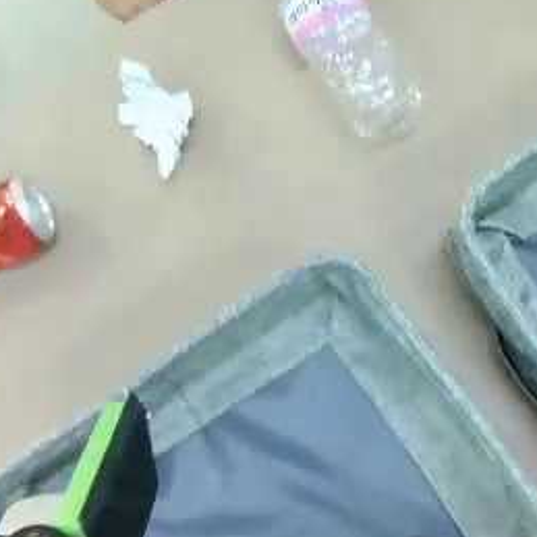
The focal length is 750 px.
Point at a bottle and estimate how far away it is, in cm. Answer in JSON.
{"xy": [326, 11], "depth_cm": 49.7}
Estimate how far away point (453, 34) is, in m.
0.54
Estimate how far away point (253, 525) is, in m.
0.45
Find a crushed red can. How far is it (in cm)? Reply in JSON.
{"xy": [3, 229], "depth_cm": 48.5}
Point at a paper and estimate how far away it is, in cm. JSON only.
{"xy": [160, 115], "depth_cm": 51.6}
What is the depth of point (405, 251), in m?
0.49
